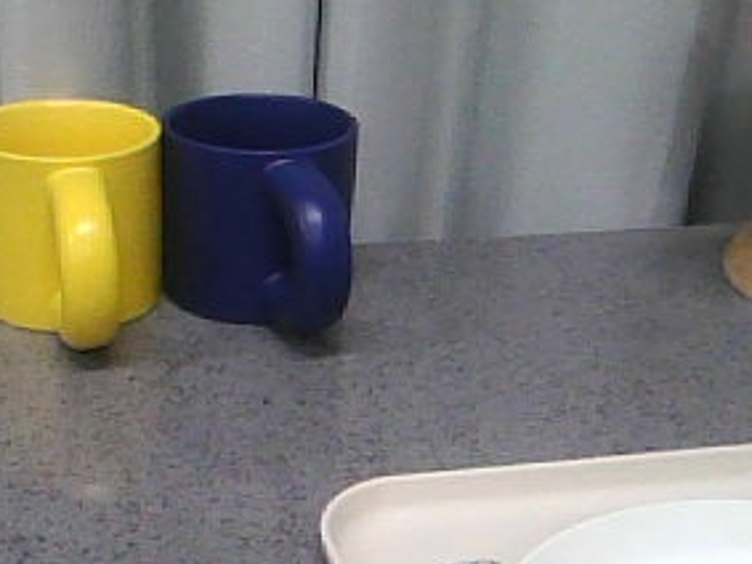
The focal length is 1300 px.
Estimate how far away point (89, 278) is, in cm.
52.3
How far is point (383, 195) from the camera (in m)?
0.667
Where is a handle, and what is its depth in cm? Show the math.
Pixel: (89, 272)
Edge pixels: (79, 168), (92, 348)
Span in the image = sqrt((92 - 79)**2 + (348 - 168)**2) = 180 px
True span ~ 7.4 cm
Distance = focal length * true span / span in the image = 1300 * 7.4 / 180 = 53.4 cm
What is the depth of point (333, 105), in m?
0.599
